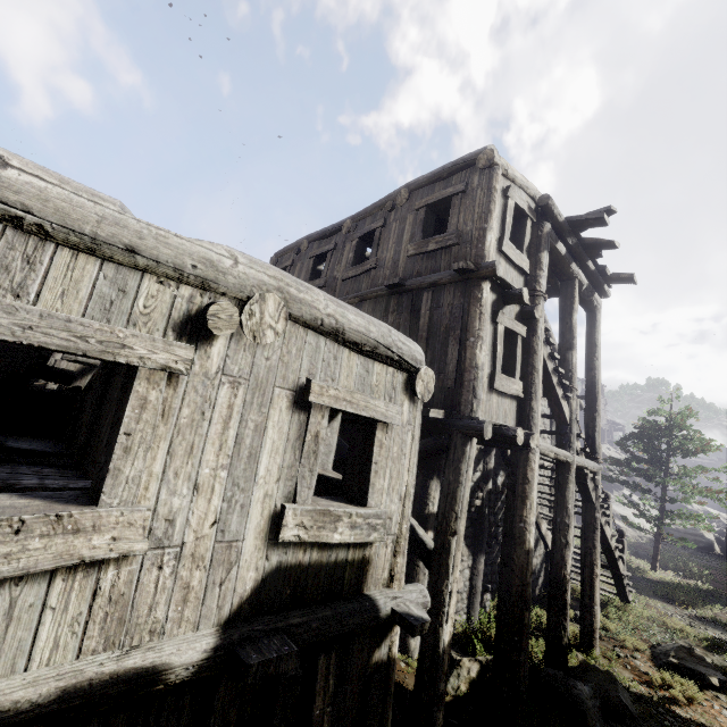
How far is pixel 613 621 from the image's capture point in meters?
11.4

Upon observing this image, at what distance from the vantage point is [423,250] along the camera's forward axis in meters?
7.91

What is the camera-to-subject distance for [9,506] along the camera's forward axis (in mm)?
2104

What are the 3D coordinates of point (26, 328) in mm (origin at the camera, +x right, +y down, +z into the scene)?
(-1907, -196, 2059)

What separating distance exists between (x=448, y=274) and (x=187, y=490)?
5.99 m

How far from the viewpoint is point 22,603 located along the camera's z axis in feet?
6.66

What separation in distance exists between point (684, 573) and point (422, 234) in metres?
23.1

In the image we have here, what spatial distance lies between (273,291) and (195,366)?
0.89 metres

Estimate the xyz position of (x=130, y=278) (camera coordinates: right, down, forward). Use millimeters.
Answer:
(-1592, -577, 2479)

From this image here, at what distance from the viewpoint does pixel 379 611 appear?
3777mm

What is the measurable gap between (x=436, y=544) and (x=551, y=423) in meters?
10.3

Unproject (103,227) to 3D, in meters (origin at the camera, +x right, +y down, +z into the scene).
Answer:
(-1.66, -0.87, 2.32)

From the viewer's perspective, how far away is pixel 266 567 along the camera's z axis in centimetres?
304

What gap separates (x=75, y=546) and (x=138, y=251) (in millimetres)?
1871

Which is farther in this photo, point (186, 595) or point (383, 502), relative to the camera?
point (383, 502)

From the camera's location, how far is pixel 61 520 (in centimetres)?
211

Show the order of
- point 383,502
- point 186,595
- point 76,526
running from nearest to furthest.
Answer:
1. point 76,526
2. point 186,595
3. point 383,502

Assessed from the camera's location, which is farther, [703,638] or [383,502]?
[703,638]

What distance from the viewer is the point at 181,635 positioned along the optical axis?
257 centimetres

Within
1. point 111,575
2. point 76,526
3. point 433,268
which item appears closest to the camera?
point 76,526

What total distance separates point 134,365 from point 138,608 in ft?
5.27

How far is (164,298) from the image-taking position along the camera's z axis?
261 centimetres

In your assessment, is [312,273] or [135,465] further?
[312,273]
